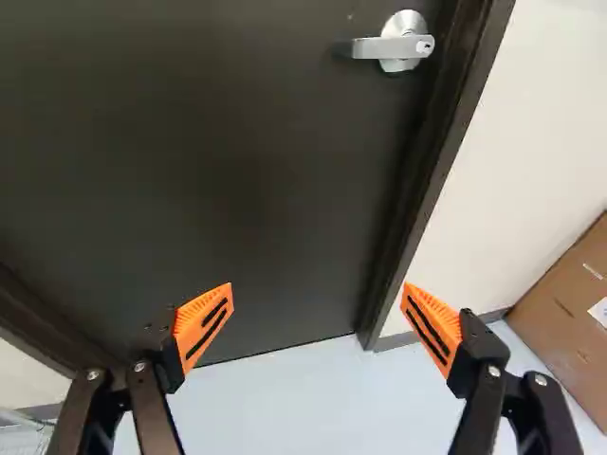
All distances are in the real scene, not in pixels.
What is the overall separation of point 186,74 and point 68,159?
10.29 inches

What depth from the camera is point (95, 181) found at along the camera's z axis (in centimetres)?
41.4

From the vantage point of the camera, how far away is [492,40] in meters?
0.32

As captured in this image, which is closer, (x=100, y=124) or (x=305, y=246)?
(x=100, y=124)

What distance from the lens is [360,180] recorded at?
1.720 ft

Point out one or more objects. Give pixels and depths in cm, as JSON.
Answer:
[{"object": "lever handle", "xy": [395, 45], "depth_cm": 31.4}]

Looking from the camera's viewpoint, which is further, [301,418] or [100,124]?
[301,418]

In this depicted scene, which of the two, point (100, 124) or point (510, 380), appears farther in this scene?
point (100, 124)

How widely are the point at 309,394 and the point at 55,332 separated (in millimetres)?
781

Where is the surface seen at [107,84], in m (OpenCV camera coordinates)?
(-0.308, -0.232, 0.333)

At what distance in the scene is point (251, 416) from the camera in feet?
2.56

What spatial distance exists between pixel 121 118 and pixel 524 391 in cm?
55.0

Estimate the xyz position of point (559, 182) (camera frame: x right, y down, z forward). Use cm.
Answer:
(63.9, -14.3, 56.9)

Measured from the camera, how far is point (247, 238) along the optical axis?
1.852 ft

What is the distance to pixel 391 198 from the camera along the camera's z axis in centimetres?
57.8

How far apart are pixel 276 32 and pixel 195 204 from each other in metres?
0.34

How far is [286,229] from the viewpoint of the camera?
57.3 centimetres

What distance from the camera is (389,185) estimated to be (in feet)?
1.80
